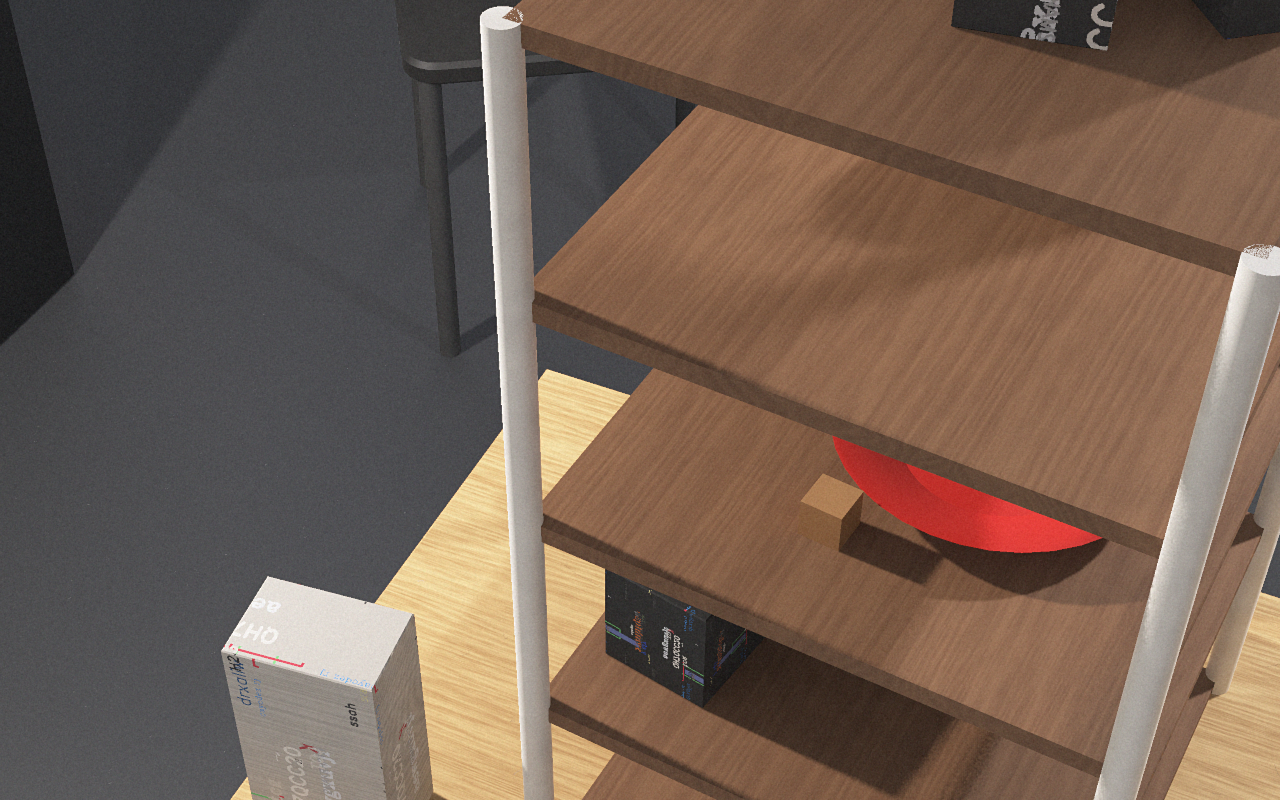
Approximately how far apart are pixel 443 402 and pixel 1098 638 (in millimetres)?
1695

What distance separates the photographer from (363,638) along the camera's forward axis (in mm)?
1116

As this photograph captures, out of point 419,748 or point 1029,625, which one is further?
point 419,748

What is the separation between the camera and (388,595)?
1.365m

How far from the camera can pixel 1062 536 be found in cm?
97.1

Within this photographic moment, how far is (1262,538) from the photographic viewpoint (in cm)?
120.5

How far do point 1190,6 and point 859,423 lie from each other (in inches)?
8.58

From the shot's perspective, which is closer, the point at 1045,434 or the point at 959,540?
the point at 1045,434

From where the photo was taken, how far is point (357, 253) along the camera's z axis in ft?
9.165

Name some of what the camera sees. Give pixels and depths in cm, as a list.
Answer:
- box (328, 697): 110.5 cm

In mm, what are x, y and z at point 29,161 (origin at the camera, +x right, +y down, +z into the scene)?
(-797, -311, 2586)

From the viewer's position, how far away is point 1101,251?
92.6 cm

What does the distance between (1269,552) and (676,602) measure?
1.309 ft

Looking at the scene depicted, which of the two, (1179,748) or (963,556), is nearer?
(963,556)

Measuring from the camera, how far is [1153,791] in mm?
1234

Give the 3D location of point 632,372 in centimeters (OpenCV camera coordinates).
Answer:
(-1.0, -3.6, 261.3)

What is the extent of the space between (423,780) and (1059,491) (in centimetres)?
54.6

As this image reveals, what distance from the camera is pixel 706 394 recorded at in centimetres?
106.8
